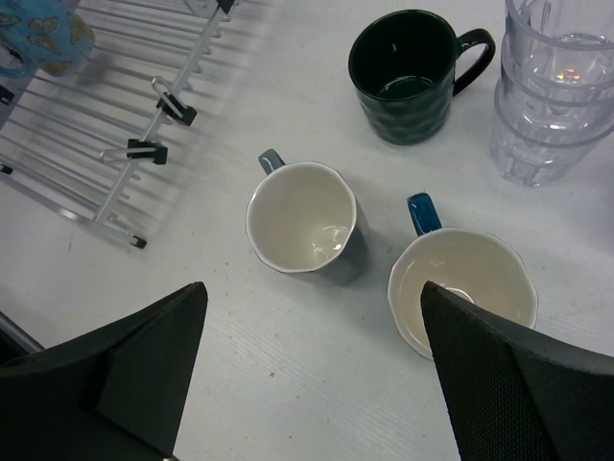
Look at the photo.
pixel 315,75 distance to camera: 17.0 inches
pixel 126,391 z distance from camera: 3.3 inches
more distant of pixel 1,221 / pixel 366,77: pixel 1,221
